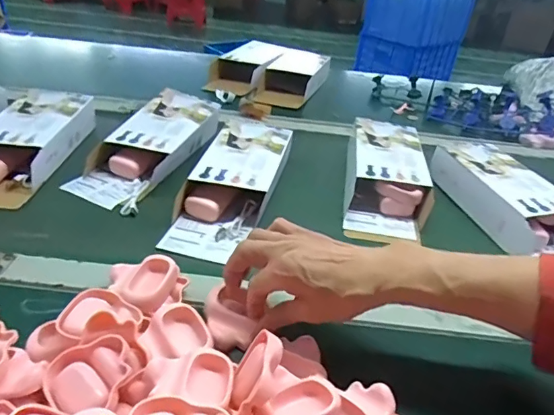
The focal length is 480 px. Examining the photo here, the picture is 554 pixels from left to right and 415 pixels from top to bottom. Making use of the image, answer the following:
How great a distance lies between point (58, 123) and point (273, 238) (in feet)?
1.299

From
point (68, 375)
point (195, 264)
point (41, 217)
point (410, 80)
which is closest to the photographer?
point (68, 375)

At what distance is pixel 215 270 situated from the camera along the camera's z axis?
50.3 centimetres

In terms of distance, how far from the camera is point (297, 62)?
1042 millimetres

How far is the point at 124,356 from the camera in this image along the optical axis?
1.185ft

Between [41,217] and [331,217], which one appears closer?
[41,217]

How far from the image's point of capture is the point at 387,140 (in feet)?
2.276

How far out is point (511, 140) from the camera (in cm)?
84.0

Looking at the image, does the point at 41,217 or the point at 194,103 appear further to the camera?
the point at 194,103

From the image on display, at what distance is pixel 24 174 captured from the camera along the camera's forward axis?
596 millimetres

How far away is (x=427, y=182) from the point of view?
1.970 feet

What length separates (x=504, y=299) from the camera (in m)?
0.352

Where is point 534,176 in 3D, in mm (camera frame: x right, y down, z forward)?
(341, -41, 634)

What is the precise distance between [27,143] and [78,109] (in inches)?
4.81

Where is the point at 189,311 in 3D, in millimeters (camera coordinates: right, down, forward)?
(-74, 89, 408)

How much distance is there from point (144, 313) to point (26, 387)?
4.17 inches

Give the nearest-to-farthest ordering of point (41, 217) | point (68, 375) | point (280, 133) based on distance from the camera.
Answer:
point (68, 375) → point (41, 217) → point (280, 133)

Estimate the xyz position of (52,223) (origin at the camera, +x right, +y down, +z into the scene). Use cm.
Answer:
(-26.0, 1.9, 55.5)

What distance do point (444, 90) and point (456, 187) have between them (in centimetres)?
43.0

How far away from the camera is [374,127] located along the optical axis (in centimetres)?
72.4

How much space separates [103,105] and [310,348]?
23.77 inches

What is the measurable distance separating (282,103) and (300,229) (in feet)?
1.894

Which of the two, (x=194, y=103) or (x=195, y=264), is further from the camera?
(x=194, y=103)
